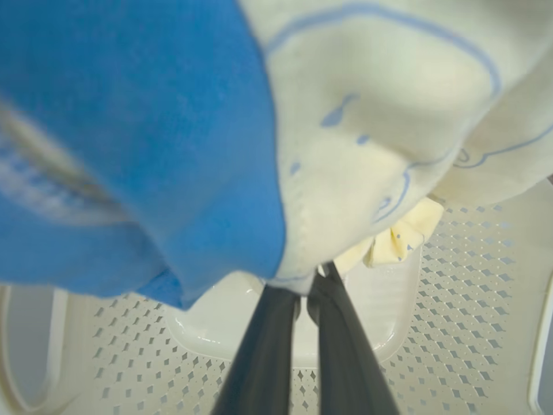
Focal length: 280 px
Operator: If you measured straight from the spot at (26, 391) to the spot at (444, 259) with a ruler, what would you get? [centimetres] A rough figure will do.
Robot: about 29cm
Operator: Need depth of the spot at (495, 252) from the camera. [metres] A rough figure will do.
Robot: about 0.18m
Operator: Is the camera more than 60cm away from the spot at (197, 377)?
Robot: no
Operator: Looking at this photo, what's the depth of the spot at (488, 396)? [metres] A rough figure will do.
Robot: about 0.16m
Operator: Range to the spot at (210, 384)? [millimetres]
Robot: about 235mm
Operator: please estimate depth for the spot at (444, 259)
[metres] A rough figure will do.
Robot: about 0.22m
